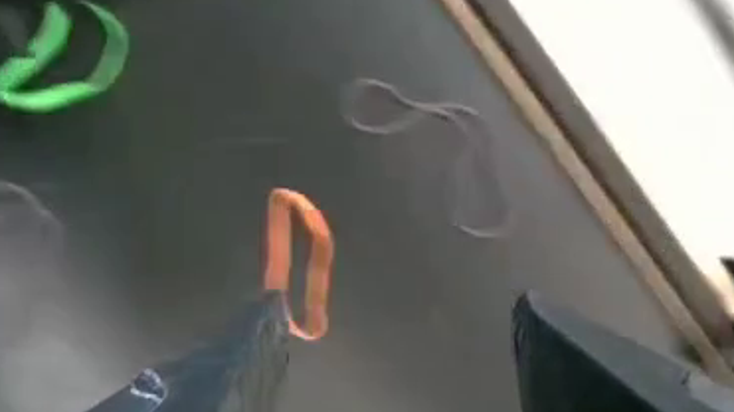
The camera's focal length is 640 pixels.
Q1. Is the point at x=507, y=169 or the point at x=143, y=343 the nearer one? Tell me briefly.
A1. The point at x=143, y=343 is closer to the camera.

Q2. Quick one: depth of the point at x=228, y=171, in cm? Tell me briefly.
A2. 34.7 centimetres from the camera.

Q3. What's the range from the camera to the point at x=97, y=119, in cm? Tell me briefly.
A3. It's roughly 32.9 centimetres from the lens.

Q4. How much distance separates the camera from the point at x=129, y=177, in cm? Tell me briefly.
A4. It's roughly 33.1 centimetres from the lens.

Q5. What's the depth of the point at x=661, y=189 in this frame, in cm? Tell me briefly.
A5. 41.7 centimetres.

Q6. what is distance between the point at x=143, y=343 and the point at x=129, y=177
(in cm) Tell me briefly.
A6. Around 8.6 centimetres.

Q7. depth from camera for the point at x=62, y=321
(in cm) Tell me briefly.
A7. Depth: 31.4 centimetres.

